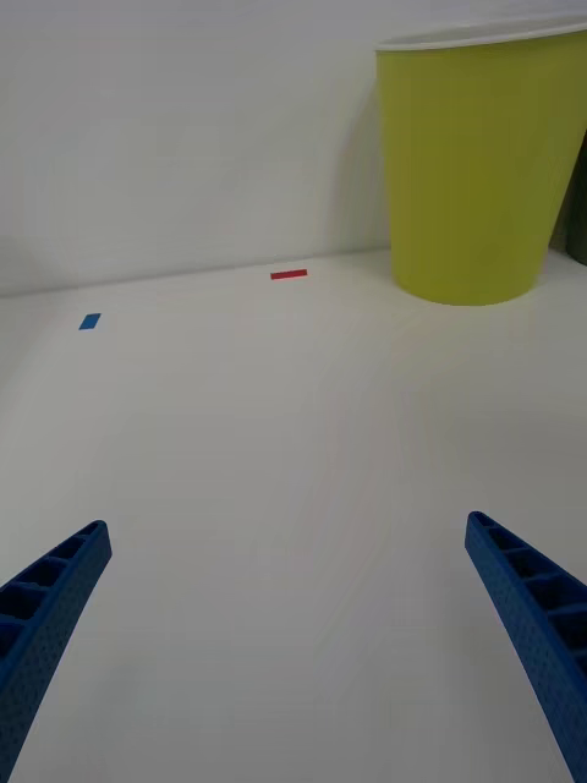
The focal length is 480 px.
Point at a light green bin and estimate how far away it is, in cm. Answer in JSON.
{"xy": [477, 171], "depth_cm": 39.8}
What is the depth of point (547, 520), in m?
0.286
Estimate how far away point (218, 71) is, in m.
0.498
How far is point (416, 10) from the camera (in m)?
0.482
